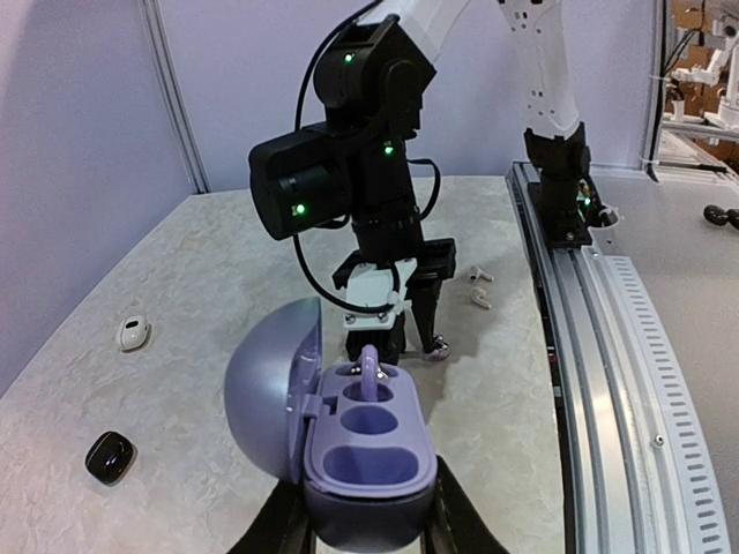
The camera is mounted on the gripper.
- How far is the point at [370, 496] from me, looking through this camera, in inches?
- About 2.4 in.
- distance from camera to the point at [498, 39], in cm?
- 60.5 cm, roughly.
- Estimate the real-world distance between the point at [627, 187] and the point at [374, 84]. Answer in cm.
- About 60.1 cm apart.
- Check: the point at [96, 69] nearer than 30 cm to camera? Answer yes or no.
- No.
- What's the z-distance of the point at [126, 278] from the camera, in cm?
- Approximately 59.4 cm.
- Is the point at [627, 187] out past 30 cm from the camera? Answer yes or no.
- Yes.
